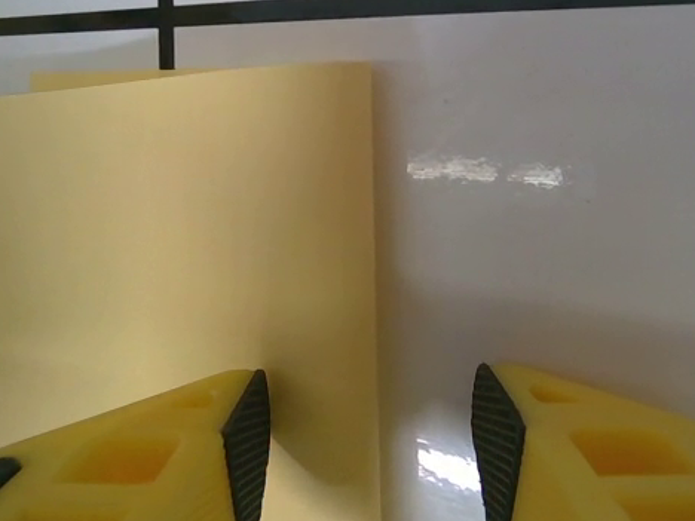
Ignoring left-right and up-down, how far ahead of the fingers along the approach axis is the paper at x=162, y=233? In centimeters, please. ~2.4 centimeters
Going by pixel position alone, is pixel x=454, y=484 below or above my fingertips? below
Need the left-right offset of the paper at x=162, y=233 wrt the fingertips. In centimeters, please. 3.8 centimeters left
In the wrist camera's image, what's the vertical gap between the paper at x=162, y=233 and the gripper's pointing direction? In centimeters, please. 1.6 centimeters up
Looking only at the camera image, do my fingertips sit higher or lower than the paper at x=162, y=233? lower
